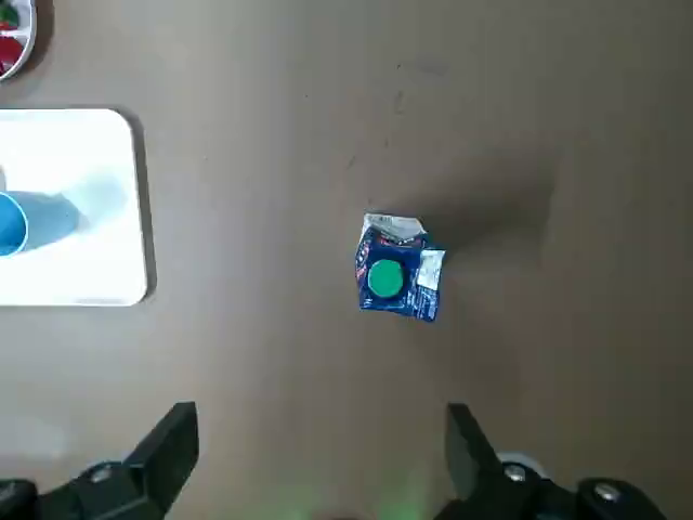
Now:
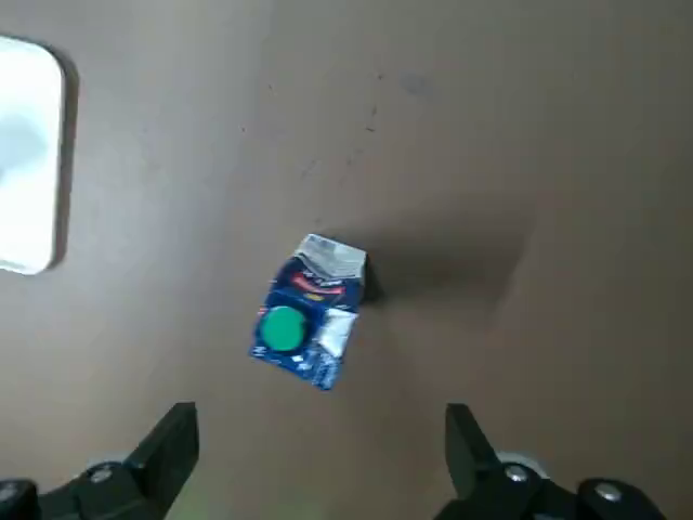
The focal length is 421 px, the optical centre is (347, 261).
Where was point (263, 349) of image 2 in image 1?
[371, 301]
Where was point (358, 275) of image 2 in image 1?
[425, 232]
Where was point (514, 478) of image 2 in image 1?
on the gripper
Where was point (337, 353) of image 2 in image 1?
[434, 288]
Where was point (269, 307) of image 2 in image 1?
[368, 265]
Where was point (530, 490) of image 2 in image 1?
on the gripper
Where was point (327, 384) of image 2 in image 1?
[431, 315]
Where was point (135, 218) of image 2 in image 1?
[212, 237]
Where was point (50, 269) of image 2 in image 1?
[147, 296]
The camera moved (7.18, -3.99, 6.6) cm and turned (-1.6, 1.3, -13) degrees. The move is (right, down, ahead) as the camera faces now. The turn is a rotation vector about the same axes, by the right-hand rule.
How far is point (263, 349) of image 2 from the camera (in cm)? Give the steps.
Same point in image 1: (371, 301)
Lens distortion: small
With the camera's turn undone = (371, 301) rotated by (1.6, -1.3, 13) degrees = (353, 293)
Parallax in x = 353 - 263 = 90 px
Pixels from centre = 353 - 347 = 6 px
Depth = (focal length · move right - pixels from centre · move ahead) / parallax = (421 · 7.18 - 6 · 6.6) / 90 = (3022.78 - 39.6) / 90 = 2983.18 / 90 = 33.1 cm
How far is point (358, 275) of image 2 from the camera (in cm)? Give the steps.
Same point in image 1: (425, 232)
Lens distortion: small
With the camera's turn undone = (425, 232) rotated by (1.6, -1.3, 13) degrees = (421, 238)
Parallax in x = 421 - 358 = 63 px
Pixels from centre = 421 - 347 = 74 px
Depth = (focal length · move right - pixels from centre · move ahead) / parallax = (421 · 7.18 - 74 · 6.6) / 63 = (3022.78 - 488.4) / 63 = 2534.38 / 63 = 40.2 cm
